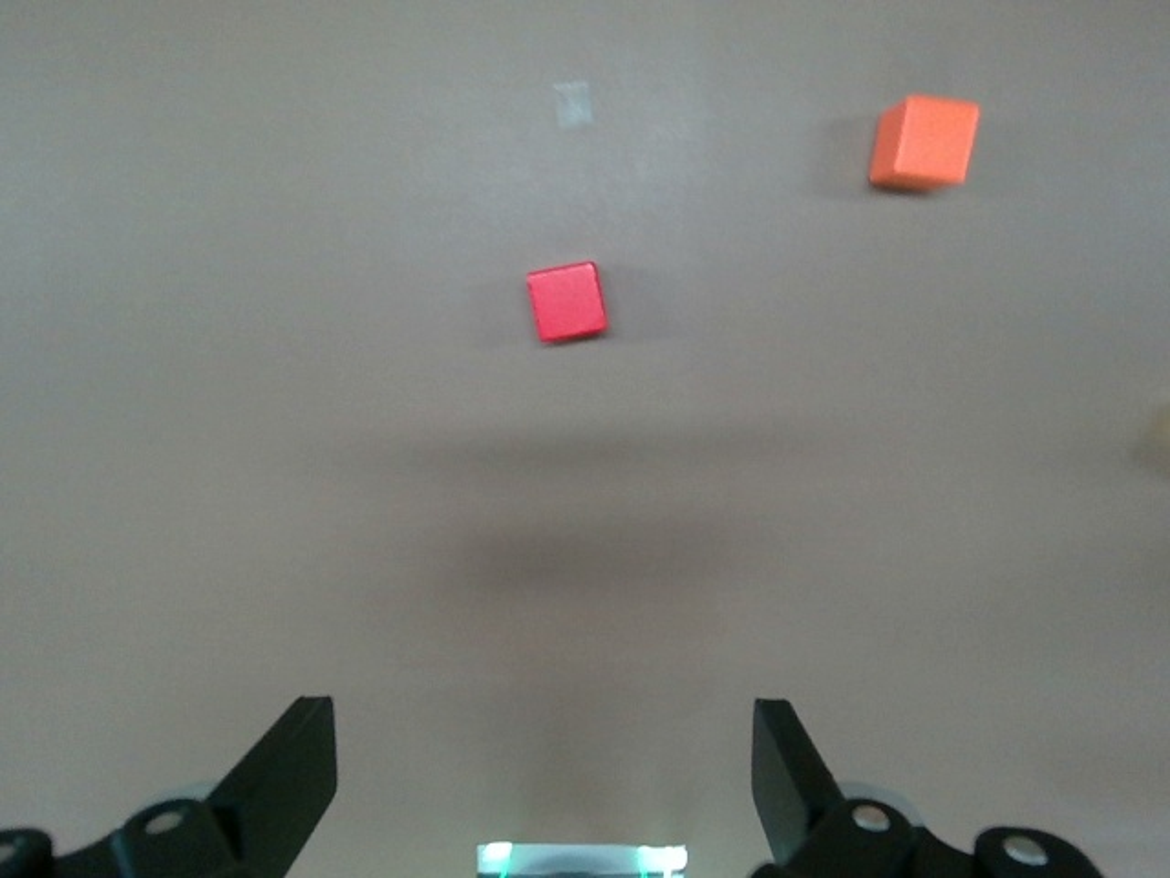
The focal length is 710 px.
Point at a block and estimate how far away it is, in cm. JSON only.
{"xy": [924, 145], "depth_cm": 47.4}
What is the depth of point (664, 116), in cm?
51.0
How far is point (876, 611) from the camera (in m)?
0.60
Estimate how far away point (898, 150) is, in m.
0.48
